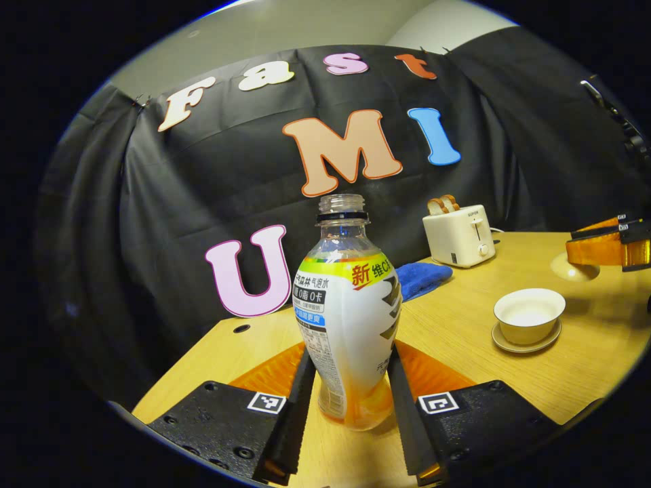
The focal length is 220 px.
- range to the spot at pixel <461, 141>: 61.2 cm
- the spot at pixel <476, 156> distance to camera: 60.1 cm
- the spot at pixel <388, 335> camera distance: 9.4 cm
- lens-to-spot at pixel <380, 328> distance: 9.0 cm
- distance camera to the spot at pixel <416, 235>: 65.6 cm
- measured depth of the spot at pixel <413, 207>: 65.0 cm
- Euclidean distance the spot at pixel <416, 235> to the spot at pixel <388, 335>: 62.7 cm
